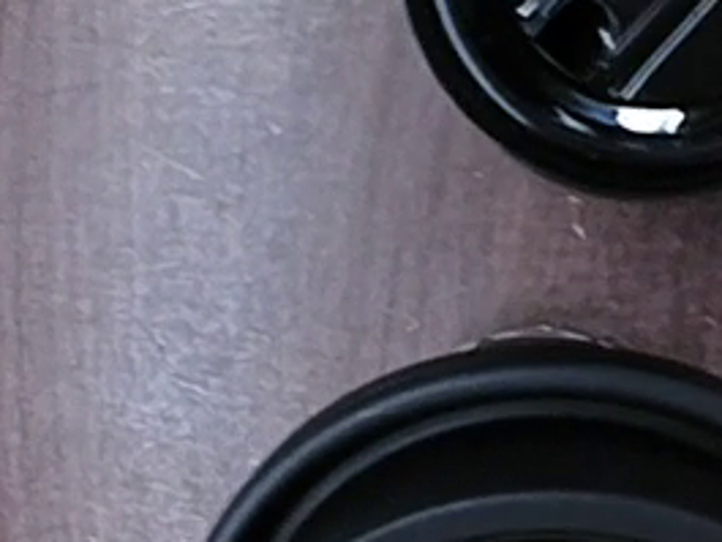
<question>Of the two, the spot at x=657, y=521 and the spot at x=287, y=260, which one is farther back?</question>
<answer>The spot at x=287, y=260</answer>
